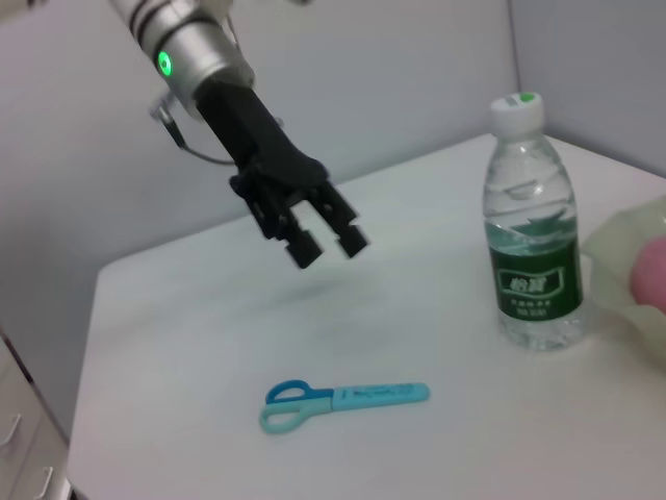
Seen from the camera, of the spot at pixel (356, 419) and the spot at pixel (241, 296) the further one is the spot at pixel (241, 296).
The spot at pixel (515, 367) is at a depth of 44.3 centimeters.
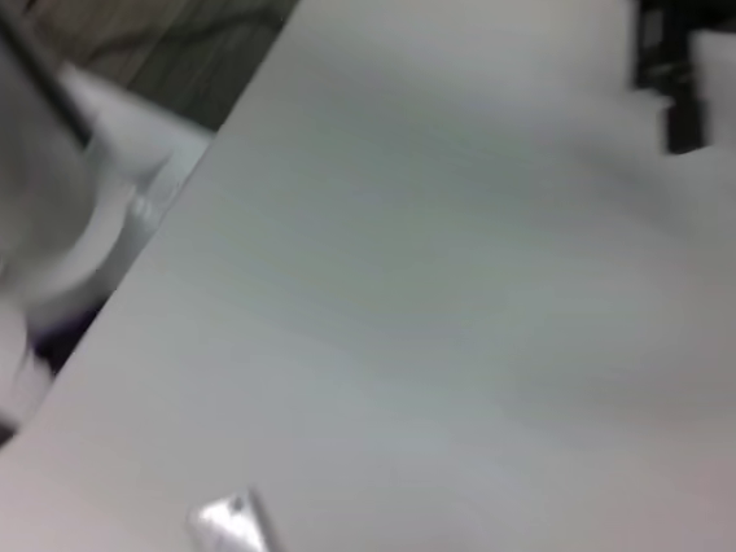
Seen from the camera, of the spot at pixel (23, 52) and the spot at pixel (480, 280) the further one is the spot at pixel (23, 52).
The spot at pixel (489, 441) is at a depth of 33.5 centimeters.
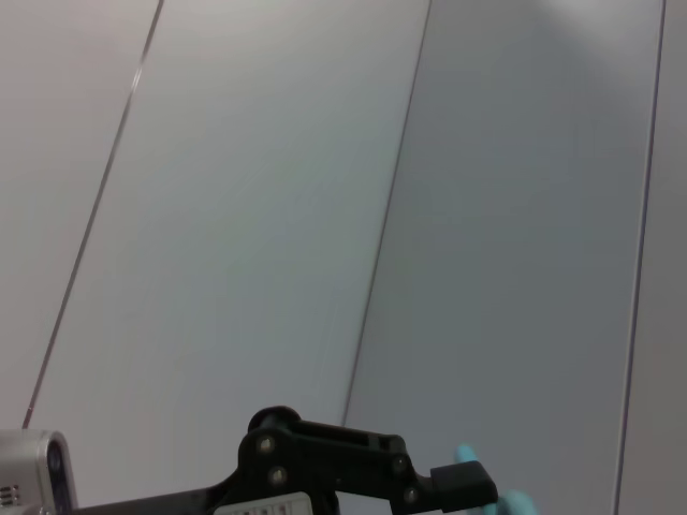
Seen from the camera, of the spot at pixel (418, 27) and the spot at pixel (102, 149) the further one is the spot at pixel (418, 27).
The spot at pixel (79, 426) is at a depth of 65.6 centimeters.
